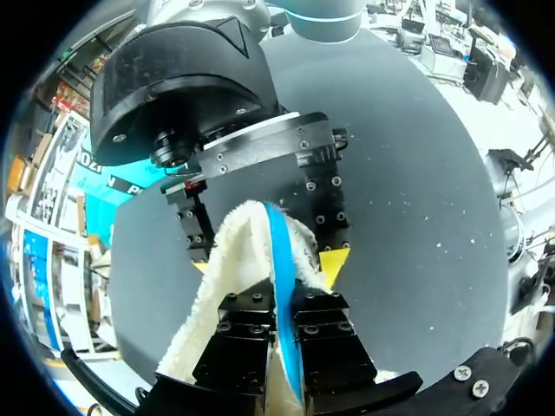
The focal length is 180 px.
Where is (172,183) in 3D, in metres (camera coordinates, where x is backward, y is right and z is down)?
(-0.124, -0.087, -0.023)

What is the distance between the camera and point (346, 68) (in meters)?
0.201

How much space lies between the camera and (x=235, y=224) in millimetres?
117

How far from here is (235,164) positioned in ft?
0.307

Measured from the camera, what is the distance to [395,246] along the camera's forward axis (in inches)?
4.98

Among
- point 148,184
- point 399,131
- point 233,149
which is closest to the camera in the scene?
point 233,149

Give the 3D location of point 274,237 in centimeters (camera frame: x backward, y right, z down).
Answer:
(-10.1, -0.5, 1.4)

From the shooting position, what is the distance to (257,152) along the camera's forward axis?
89 millimetres

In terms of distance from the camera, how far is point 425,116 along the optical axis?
14.6cm

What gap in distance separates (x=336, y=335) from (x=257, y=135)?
102 millimetres

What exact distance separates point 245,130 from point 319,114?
0.038 metres

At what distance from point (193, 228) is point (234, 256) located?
44mm

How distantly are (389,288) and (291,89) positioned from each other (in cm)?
25.8

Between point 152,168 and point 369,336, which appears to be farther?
point 152,168

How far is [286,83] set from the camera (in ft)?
0.718

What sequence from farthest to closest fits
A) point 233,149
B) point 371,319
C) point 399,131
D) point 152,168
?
1. point 152,168
2. point 399,131
3. point 371,319
4. point 233,149

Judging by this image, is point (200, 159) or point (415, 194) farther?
point (415, 194)

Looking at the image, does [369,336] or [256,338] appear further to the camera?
[369,336]

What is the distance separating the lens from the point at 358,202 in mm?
146

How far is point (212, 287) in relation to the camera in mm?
100

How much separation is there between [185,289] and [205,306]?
0.107 m

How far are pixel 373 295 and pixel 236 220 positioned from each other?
0.118 metres

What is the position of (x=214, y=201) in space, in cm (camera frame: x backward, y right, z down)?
(-18.8, -7.4, -1.2)
